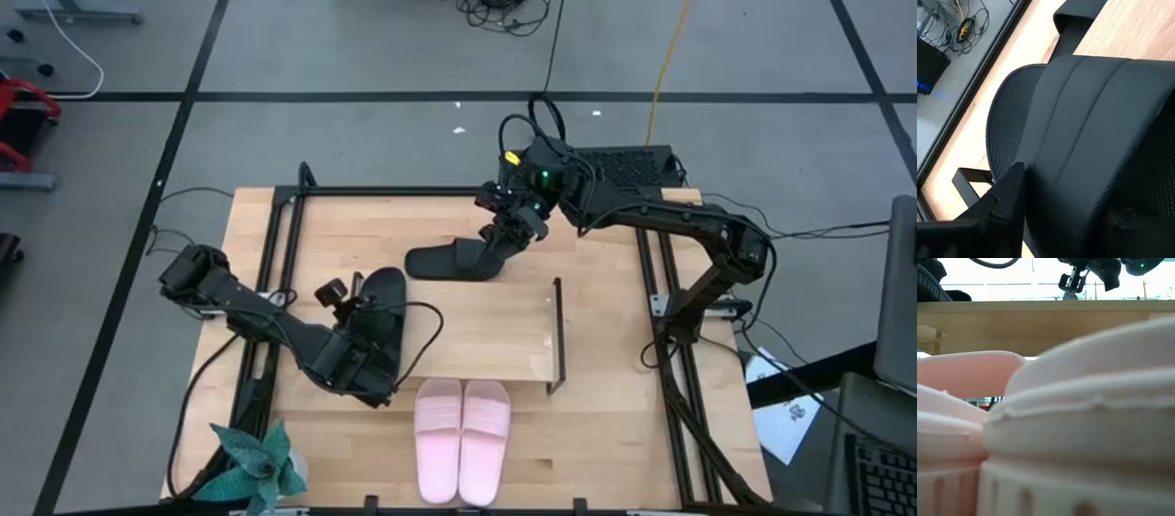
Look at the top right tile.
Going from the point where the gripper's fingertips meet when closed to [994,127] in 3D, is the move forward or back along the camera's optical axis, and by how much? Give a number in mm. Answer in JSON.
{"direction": "forward", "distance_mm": 33}

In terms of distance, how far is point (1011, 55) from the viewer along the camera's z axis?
44.7 cm

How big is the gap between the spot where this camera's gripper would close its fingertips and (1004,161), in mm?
34

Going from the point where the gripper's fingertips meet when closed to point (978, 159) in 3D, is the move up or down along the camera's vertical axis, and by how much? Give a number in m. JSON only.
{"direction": "down", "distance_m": 0.034}

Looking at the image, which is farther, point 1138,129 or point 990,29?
point 990,29

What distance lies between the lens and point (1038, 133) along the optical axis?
0.332 ft

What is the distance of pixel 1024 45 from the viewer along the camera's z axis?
435 millimetres

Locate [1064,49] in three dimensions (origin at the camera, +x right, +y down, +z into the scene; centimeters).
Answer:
(2.6, -11.6, 34.4)

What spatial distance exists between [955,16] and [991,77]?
2530 millimetres

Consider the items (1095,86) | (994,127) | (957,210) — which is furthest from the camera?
(957,210)

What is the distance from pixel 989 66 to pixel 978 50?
179.8cm

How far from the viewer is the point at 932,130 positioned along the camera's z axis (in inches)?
82.86

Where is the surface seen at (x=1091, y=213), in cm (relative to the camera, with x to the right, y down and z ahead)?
(1.4, 2.7, 7.4)

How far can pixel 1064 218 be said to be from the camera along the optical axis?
0.083 meters

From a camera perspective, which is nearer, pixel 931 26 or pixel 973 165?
pixel 973 165

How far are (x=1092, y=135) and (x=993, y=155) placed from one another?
0.244 feet

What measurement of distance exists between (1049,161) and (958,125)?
0.421 m

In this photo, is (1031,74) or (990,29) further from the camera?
(990,29)

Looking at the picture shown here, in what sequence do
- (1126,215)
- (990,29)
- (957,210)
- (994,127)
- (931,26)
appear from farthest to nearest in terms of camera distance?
(931,26), (990,29), (957,210), (994,127), (1126,215)

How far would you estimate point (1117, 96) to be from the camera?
0.081m

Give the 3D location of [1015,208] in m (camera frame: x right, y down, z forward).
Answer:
(-0.009, 0.023, 0.066)

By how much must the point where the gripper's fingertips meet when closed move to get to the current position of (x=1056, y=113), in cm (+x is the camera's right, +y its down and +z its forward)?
(0.4, -2.6, -1.3)

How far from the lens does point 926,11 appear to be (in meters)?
2.404

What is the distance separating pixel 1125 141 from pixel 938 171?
0.461 meters

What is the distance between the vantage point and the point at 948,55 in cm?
237.5

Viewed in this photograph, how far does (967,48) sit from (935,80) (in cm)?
49.8

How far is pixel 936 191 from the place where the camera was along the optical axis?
0.440 metres
